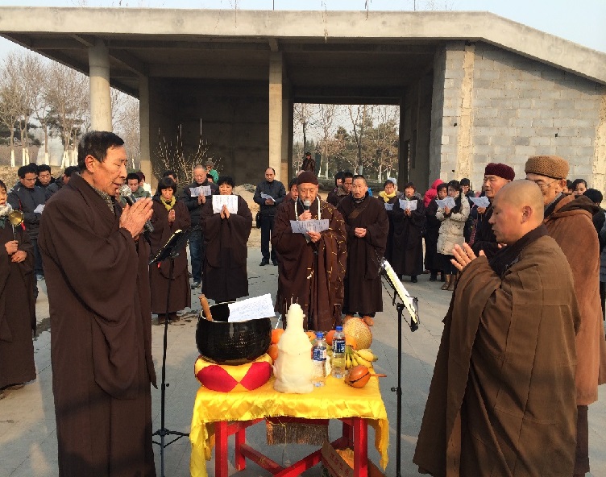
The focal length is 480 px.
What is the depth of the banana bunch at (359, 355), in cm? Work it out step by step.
Edge pixels: (345, 358), (377, 358)
Actual size ≈ 20.1 cm
Size in the image = 377 - 345 = 32 px
Distance = focal length * actual size / size in the image = 480 * 20.1 / 32 = 301.5 cm
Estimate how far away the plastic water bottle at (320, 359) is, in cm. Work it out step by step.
Edge pixels: (319, 331), (318, 386)
Actual size ≈ 32.3 cm
Size in the image = sqrt((319 - 318)^2 + (386 - 331)^2) = 55 px
Distance = focal length * actual size / size in the image = 480 * 32.3 / 55 = 281.9 cm
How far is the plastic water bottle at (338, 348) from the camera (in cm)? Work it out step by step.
Edge pixels: (338, 326), (338, 378)
Actual size ≈ 32.0 cm
Size in the image = 378 - 326 = 52 px
Distance = focal length * actual size / size in the image = 480 * 32.0 / 52 = 295.4 cm
